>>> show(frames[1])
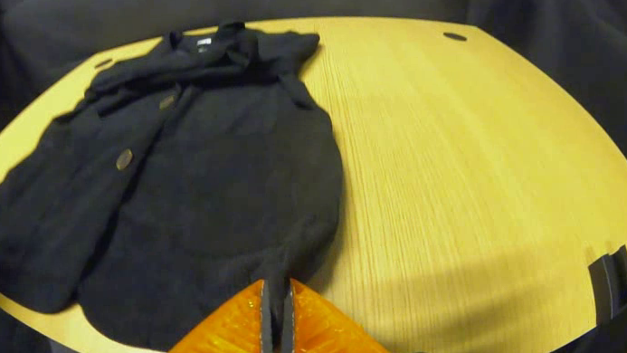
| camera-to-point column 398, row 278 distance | 0.18m |
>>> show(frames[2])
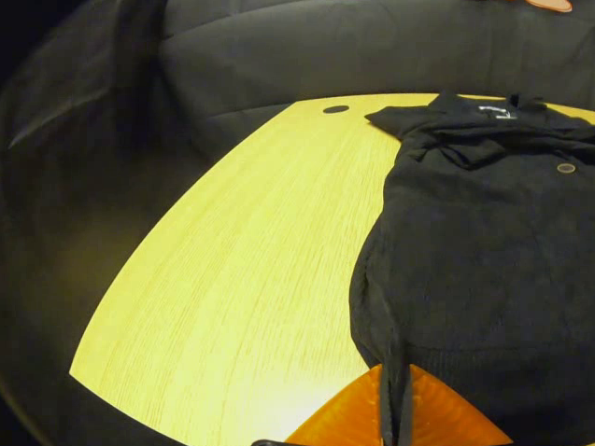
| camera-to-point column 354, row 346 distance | 0.15m |
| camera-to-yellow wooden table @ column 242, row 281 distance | 0.22m |
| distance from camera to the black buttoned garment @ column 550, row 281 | 0.13m |
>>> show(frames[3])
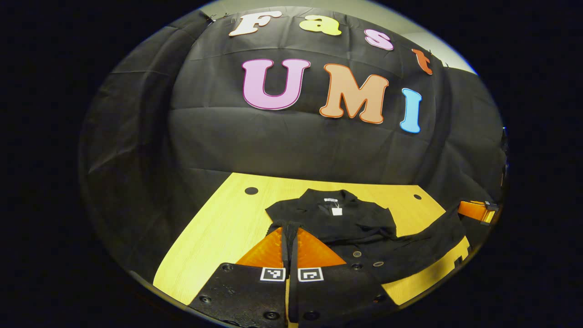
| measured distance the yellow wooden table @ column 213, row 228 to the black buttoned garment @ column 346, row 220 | 0.38m |
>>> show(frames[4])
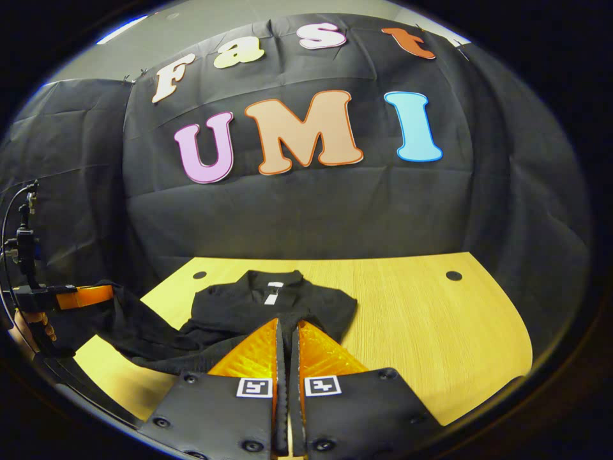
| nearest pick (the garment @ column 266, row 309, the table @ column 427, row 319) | The table |
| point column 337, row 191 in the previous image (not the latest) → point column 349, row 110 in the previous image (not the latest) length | 0.40m |
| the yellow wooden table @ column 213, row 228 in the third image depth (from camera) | 0.32m |
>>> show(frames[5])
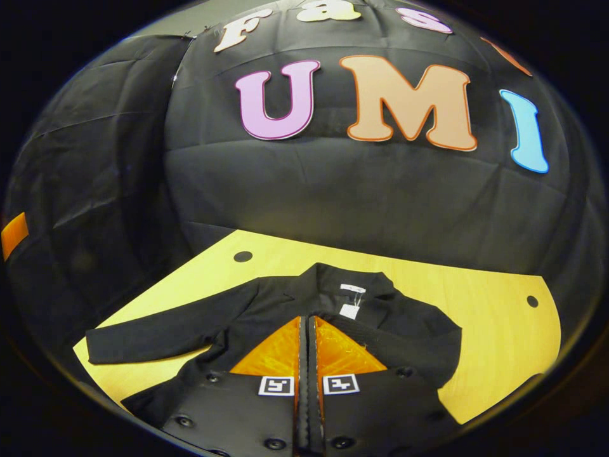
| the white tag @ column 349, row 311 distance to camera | 0.37m |
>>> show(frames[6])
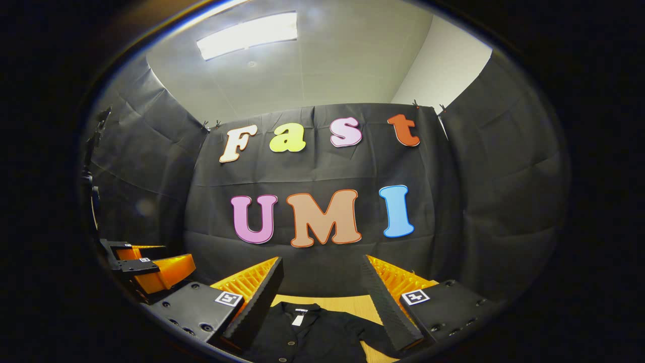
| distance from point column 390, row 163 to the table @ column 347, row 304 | 0.87m |
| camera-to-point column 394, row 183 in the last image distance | 0.81m |
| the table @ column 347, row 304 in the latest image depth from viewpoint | 0.64m |
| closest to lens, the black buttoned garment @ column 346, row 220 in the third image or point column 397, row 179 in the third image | The black buttoned garment @ column 346, row 220 in the third image |
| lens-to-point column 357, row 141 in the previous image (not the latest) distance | 0.51m |
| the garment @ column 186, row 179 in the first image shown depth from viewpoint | 0.24m |
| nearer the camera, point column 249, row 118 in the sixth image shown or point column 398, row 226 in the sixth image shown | Point column 398, row 226 in the sixth image shown |
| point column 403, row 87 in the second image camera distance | 0.63m |
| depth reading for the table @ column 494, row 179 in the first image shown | 0.25m |
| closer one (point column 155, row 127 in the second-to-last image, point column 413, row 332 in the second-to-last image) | Point column 413, row 332 in the second-to-last image |
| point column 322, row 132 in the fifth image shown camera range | 0.53m |
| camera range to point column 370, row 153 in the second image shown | 0.34m |
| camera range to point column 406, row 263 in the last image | 0.69m |
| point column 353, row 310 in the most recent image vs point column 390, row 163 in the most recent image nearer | Point column 353, row 310 in the most recent image |
